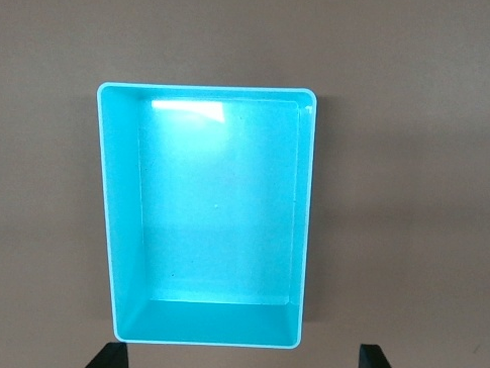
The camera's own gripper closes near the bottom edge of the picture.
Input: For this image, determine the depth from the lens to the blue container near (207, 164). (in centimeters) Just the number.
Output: 54.9
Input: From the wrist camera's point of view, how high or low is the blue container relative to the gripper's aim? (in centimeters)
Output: up: 10.4
